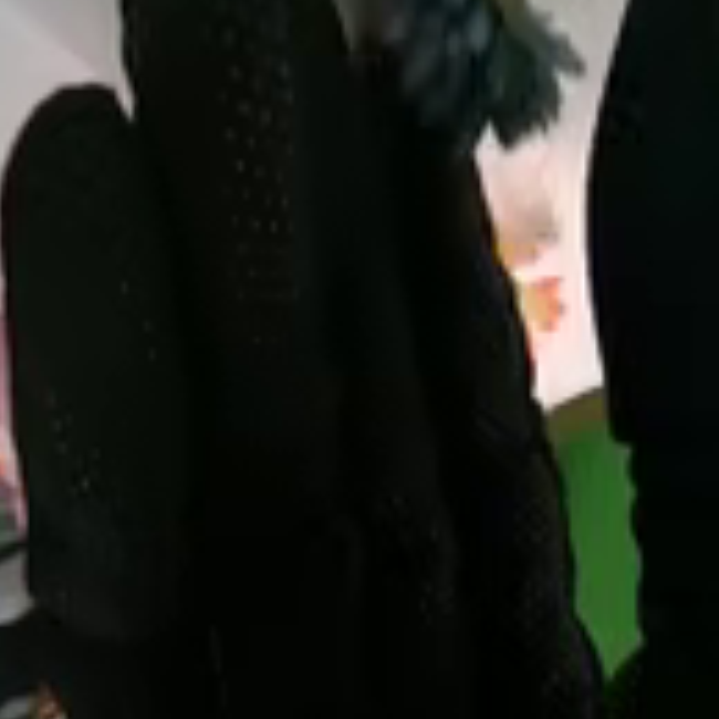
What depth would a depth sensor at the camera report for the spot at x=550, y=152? about 17.1 centimetres
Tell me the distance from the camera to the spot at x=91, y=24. about 12.2 centimetres
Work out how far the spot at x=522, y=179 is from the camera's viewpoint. about 17.8 centimetres
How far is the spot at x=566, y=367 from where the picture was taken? about 28.9 centimetres
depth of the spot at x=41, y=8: about 11.8 centimetres
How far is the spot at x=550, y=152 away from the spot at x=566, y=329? about 9.3 centimetres
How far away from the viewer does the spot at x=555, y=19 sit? about 13.9 centimetres
